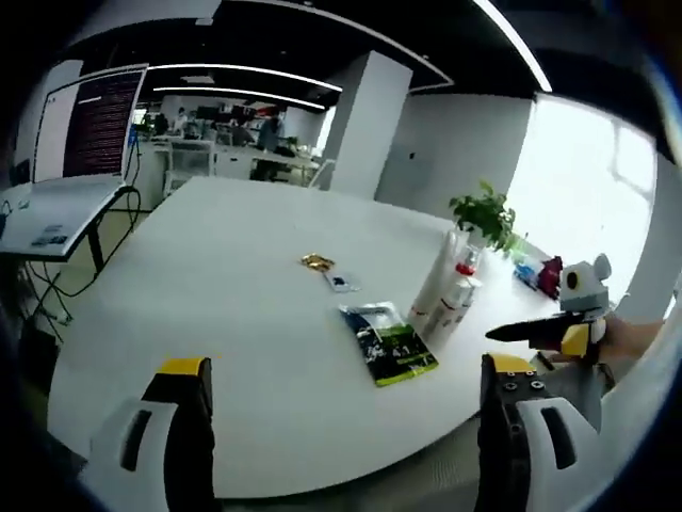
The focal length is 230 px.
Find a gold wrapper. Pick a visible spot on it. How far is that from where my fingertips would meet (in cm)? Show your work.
Where the fingertips would meet: at (341, 342), depth ≈ 12.4 cm
Gold wrapper: at (315, 261), depth ≈ 49.0 cm
Forward = object depth - fingertip depth = 49.0 - 12.4 = 36.6 cm
Right of the fingertips ≈ -6.2 cm
Down from the fingertips ≈ -3.6 cm
Distance = √(forward² + right² + down²) = √(36.6² + (-6.2)² + (-3.6)²) = 37.3 cm
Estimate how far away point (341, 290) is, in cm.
42.1
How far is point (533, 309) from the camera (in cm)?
59.1
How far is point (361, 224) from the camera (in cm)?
82.5
